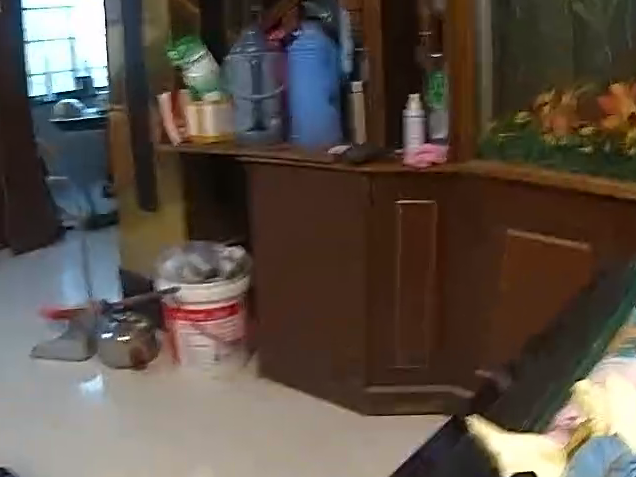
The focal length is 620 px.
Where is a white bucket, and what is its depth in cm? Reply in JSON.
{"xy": [208, 327], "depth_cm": 196.9}
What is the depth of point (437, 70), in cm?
148.8
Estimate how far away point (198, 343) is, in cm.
200.0
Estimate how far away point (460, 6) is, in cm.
135.7
